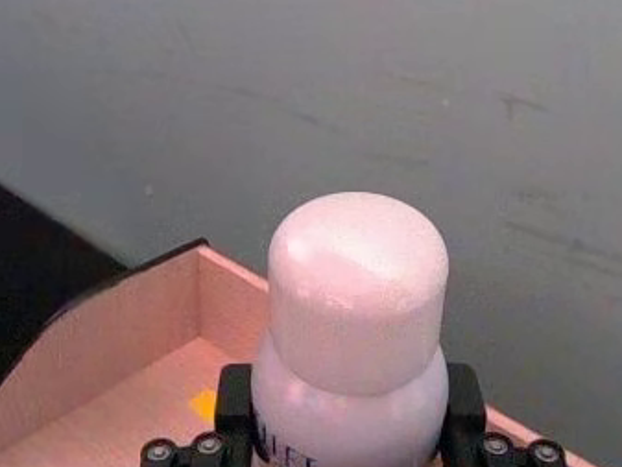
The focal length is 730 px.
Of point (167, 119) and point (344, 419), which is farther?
point (167, 119)

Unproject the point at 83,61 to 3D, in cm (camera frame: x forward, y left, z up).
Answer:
(53.7, 17.1, 13.0)

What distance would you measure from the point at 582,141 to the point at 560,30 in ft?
0.158

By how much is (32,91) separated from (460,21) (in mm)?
419

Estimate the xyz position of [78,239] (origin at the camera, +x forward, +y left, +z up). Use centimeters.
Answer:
(63.0, 20.1, -0.4)

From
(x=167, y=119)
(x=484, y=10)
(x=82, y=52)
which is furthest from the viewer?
(x=82, y=52)

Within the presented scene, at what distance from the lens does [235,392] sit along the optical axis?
15.4 cm

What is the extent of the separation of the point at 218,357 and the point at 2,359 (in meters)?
0.201

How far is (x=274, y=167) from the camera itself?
0.442 metres

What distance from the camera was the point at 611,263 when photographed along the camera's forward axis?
321 millimetres

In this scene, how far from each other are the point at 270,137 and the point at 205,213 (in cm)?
9.7

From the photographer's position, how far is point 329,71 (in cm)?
38.5

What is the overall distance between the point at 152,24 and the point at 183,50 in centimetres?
3.2

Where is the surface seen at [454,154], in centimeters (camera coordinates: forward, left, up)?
(35.3, -7.0, 3.9)

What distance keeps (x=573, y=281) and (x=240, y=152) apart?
0.218 meters

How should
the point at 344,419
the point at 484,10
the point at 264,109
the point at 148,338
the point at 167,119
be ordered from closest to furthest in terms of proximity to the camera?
the point at 344,419 < the point at 484,10 < the point at 148,338 < the point at 264,109 < the point at 167,119

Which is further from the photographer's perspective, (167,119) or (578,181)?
(167,119)

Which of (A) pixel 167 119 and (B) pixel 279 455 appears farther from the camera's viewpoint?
(A) pixel 167 119

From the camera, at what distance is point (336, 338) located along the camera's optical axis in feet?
0.419

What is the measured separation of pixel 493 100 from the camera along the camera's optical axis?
1.074ft

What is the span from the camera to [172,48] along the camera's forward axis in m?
0.464

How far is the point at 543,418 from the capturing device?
0.380 metres

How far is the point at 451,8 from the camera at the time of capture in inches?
12.71
